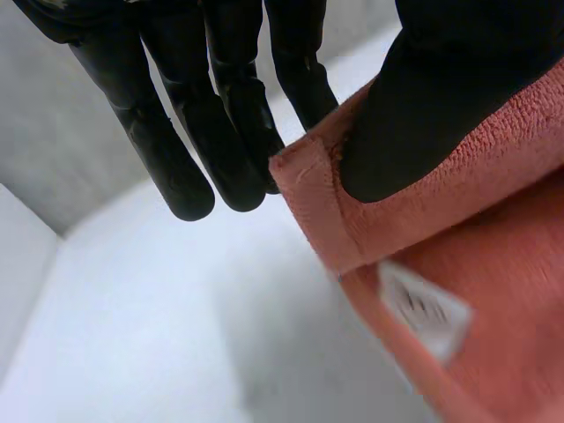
> From the camera, how far is point (335, 290), in centimeters? Answer in JSON.
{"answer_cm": 25.9}
> From the camera, how far is point (404, 395), in centimeters? Answer in JSON.
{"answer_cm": 17.9}
> From the camera, how far is point (49, 284), in centimeters? Answer in JSON.
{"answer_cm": 51.7}
> From the camera, how far is point (337, 20), in centimeters? Answer in JSON.
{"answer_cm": 70.3}
> From the camera, how far is point (275, 362), in centimeters? Answer in JSON.
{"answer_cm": 22.9}
